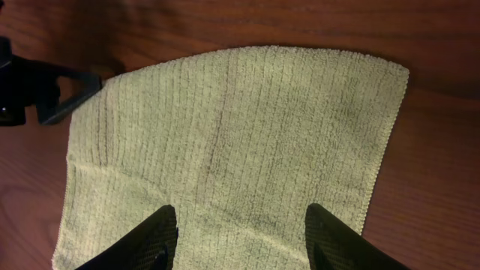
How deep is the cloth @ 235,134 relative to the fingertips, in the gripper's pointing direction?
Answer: around 4.7 inches
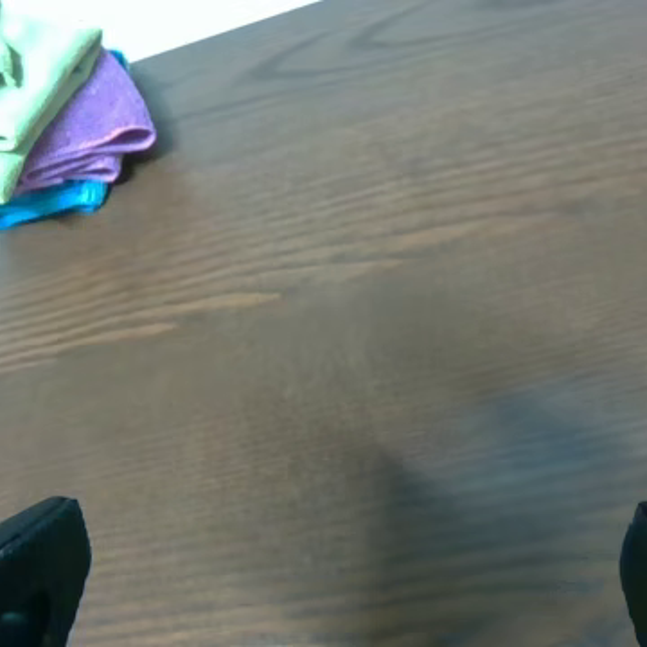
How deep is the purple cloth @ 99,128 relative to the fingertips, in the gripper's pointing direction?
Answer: around 13.4 inches
